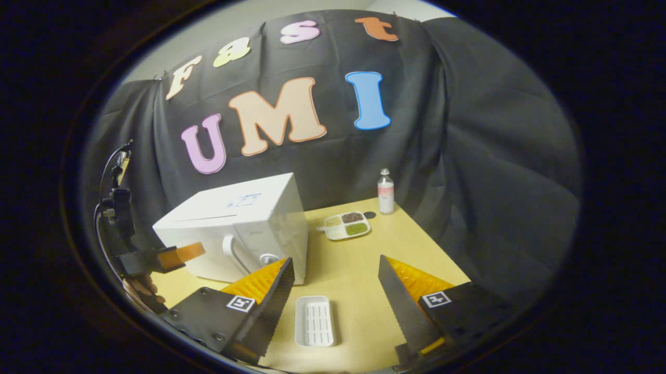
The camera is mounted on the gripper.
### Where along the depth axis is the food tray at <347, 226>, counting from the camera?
Approximately 58.0 centimeters.

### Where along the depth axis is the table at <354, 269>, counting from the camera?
That's 39.4 centimeters.

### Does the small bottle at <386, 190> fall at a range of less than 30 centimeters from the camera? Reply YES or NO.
NO

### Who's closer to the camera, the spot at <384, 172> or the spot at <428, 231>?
That's the spot at <384, 172>.

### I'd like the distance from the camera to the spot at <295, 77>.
51.2 centimeters.

